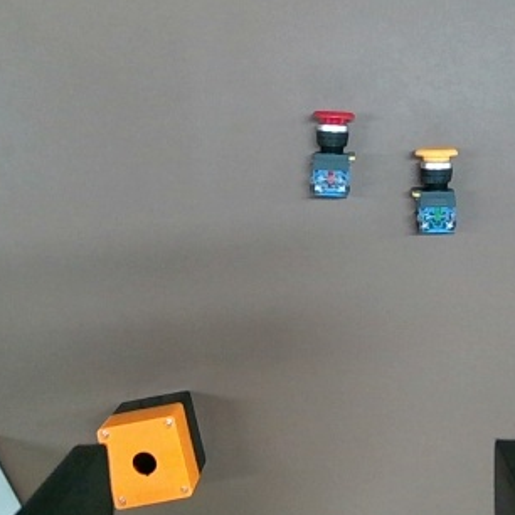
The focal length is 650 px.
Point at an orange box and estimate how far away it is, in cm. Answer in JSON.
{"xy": [152, 441], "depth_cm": 58.1}
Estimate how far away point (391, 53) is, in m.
0.60
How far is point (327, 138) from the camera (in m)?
0.58
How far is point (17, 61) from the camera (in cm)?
60.2
